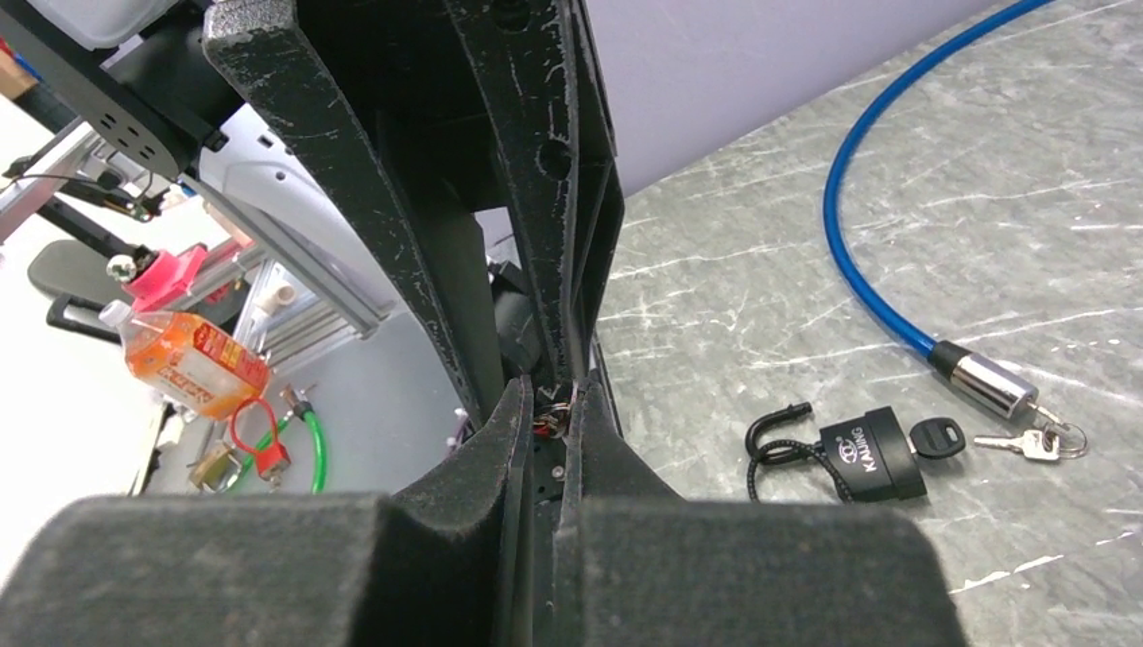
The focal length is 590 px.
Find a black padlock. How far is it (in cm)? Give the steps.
Location: (867, 450)
Endpoints: (841, 474), (908, 447)
Size in pixels = √((908 − 841)² + (474 − 447)²) = 72 px
True size ≈ 4.2 cm
Depth = focal length × true size ÷ size in pixels = 590 × 4.2 ÷ 72 = 34.4 cm
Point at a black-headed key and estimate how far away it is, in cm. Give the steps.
Location: (938, 437)
Endpoints: (912, 446), (961, 430)
Size in pixels = √((961 − 912)² + (446 − 430)²) = 52 px
True size ≈ 3.0 cm
Depth = focal length × true size ÷ size in pixels = 590 × 3.0 ÷ 52 = 34.0 cm
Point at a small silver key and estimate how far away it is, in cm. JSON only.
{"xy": [1037, 444], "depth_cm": 34.1}
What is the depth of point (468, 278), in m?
0.172
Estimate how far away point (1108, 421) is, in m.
0.334
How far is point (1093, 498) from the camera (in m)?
0.315
